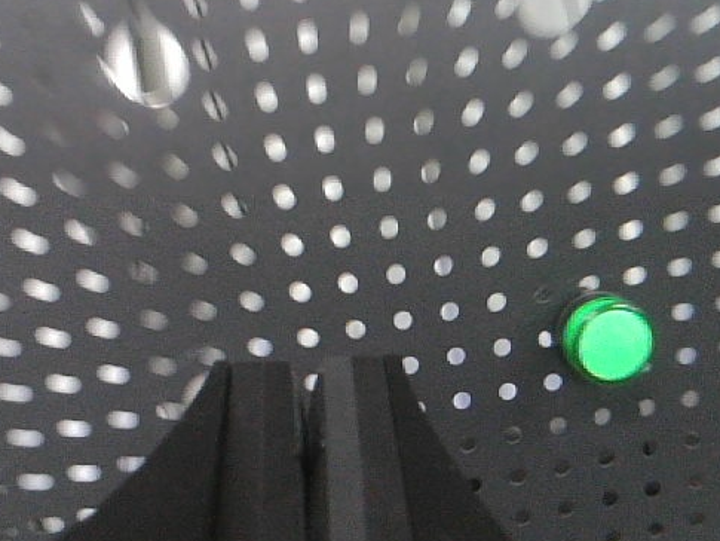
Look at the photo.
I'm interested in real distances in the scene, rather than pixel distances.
[request] The spot at (137,89) is how far from the spot at (349,266)?
[reply] 8.5 cm.
[request] i need the depth for the spot at (599,418)
[reply] 26.6 cm.
[request] Depth reading at the spot at (699,437)?
[reply] 27.6 cm.
[request] Distance of the spot at (349,266) from the lens?
[reply] 23.6 cm.
[request] Need the farther of the spot at (70,199) and the spot at (619,428) from the camera.
[reply] The spot at (619,428).
[request] I'd like the distance from the camera to the spot at (137,89).
[reply] 21.3 cm.
[request] Compute the depth of the spot at (308,18) in camera coordinates.
[reply] 21.5 cm.
